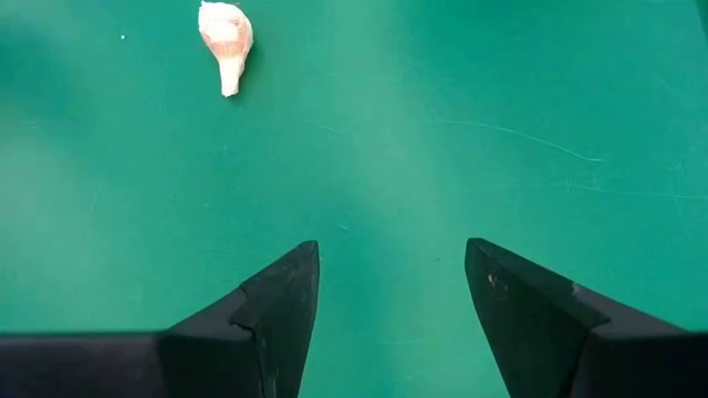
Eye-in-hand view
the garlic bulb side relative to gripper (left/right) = left
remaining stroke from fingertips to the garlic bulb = 20.0 cm
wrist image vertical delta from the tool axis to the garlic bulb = 8.5 cm up
